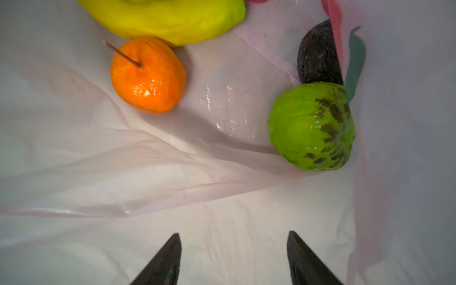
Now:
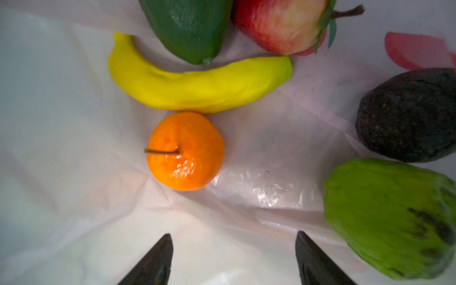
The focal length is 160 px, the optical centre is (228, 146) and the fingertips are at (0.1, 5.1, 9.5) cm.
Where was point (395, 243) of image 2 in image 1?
[305, 127]
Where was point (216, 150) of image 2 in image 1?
[176, 72]
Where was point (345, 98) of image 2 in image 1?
[291, 45]
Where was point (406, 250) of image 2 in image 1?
[312, 129]
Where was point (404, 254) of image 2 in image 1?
[310, 134]
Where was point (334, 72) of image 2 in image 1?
[283, 21]
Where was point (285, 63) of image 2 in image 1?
[238, 1]
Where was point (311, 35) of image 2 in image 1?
out of view
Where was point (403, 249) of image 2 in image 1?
[310, 129]
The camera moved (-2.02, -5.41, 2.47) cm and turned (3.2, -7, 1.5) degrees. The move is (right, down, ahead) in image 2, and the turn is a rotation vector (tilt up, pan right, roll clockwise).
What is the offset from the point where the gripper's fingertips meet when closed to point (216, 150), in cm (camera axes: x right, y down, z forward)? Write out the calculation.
In image 1: (176, 72)
Lens distortion: small, but non-square pixels can throw off triangulation
Depth ≈ 12.3 cm
Right of the camera = (x − centre x) × depth / focal length = (216 − 228) × 12.3 / 160 = -0.9 cm
Down from the camera = (y − centre y) × depth / focal length = (150 − 146) × 12.3 / 160 = 0.3 cm
Offset = (right, down, depth) − fingertips = (-0.9, 0.3, 12.3) − (0.1, 5.1, 9.5) = (-1.0, -4.8, 2.8) cm
Would closing now pinch that exact spot? no
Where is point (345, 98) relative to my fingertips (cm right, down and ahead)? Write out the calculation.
In image 1: (291, 45)
Lens distortion: small, but non-square pixels can throw off triangulation
Depth ≈ 14.6 cm
Right of the camera ≈ 10.6 cm
Down from the camera ≈ -4.1 cm
Offset = (right, down, depth) − fingertips = (10.6, -4.1, 14.6) − (0.1, 5.1, 9.5) = (10.5, -9.2, 5.1) cm
Would closing now pinch that exact spot? no
